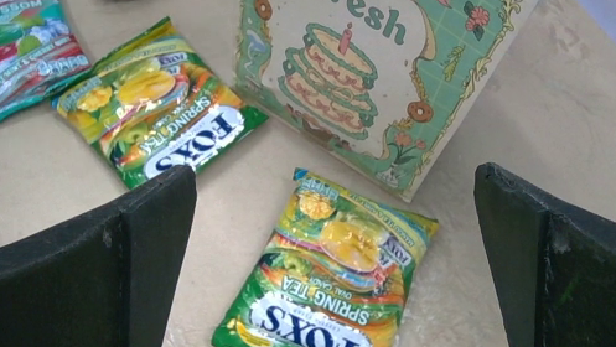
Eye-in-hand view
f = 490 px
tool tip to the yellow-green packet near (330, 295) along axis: 2.0 inches
